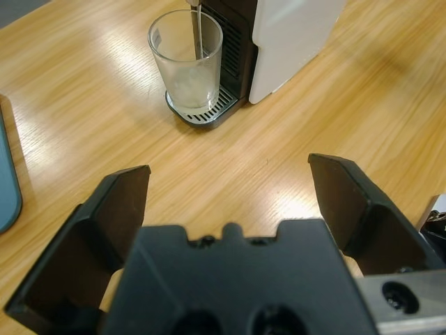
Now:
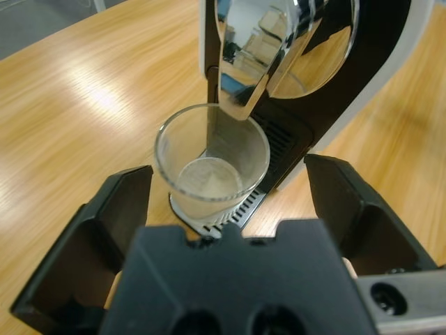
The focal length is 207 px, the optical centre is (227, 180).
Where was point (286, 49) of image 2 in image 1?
out of view
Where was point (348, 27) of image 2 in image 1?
out of view
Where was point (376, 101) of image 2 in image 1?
[362, 45]
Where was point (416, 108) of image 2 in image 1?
[401, 54]
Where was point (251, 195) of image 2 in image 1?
[226, 99]
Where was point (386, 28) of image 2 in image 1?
out of view
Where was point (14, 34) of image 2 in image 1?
out of view
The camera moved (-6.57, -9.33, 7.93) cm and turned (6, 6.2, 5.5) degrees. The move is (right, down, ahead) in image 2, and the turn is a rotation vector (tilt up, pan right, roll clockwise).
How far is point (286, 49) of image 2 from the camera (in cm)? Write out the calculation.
Match in image 1: out of view, so can't triangulate
Estimated depth ≈ 7.4 cm
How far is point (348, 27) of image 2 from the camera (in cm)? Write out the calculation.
Match in image 1: out of view, so can't triangulate
Estimated depth ≈ 7.1 cm
